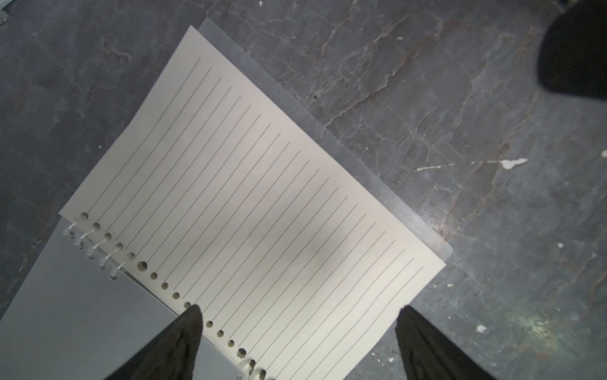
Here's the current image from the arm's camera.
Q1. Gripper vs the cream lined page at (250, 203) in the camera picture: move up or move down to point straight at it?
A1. Up.

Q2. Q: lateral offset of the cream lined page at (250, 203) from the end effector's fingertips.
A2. Left by 3.4 centimetres.

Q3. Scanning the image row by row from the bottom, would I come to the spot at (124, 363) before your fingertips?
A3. Yes.

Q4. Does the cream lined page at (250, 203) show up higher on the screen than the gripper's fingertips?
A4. Yes.

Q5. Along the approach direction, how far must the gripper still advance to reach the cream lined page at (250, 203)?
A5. 6.1 centimetres.

